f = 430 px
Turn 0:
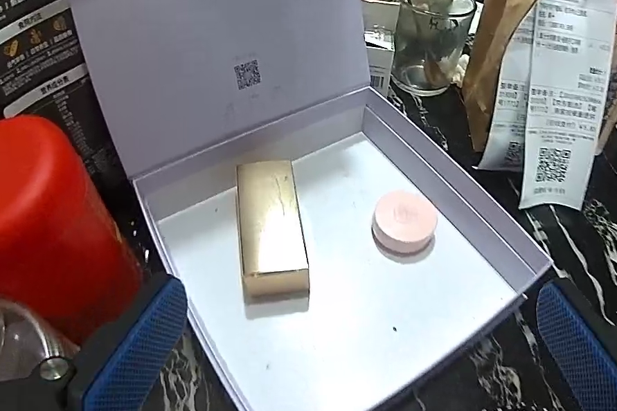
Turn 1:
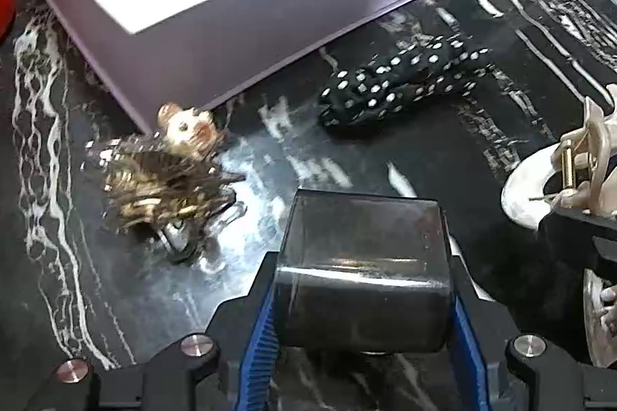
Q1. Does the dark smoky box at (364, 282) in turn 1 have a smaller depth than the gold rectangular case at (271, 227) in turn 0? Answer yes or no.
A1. Yes

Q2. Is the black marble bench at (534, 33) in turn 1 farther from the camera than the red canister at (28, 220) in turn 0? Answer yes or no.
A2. Yes

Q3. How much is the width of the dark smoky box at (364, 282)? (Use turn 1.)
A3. 4.2 cm

